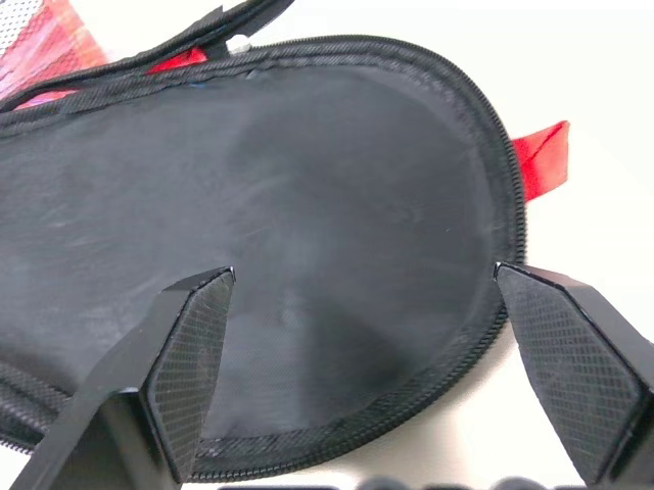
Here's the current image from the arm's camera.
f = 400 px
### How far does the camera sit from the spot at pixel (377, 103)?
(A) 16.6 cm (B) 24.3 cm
A

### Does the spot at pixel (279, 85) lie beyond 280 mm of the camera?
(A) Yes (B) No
B

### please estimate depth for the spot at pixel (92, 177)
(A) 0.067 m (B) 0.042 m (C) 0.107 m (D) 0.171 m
D

